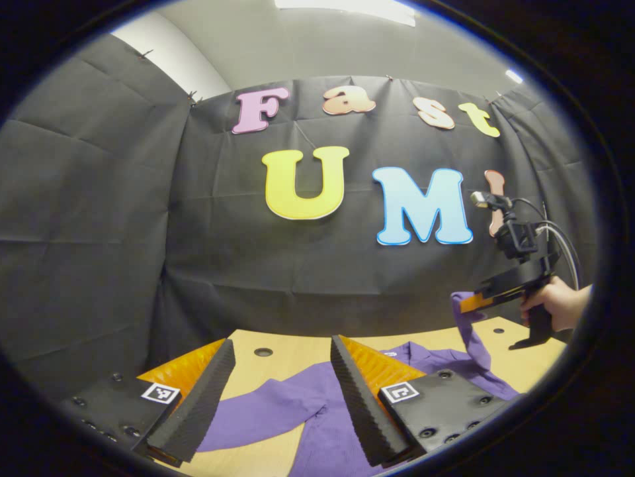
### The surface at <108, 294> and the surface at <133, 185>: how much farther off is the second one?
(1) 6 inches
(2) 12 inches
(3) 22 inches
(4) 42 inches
(1) 6 inches

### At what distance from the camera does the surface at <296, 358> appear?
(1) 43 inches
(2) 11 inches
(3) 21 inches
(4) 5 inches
(3) 21 inches

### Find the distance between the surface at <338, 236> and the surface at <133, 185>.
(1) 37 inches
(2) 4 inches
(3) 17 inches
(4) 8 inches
(1) 37 inches

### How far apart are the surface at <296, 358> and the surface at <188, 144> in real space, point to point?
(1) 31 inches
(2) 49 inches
(2) 49 inches

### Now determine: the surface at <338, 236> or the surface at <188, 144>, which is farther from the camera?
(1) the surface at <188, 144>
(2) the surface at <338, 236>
(1) the surface at <188, 144>

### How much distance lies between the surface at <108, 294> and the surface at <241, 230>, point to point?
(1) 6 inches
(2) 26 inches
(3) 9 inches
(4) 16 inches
(2) 26 inches

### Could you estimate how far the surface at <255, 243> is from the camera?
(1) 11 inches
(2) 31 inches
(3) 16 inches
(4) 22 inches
(2) 31 inches

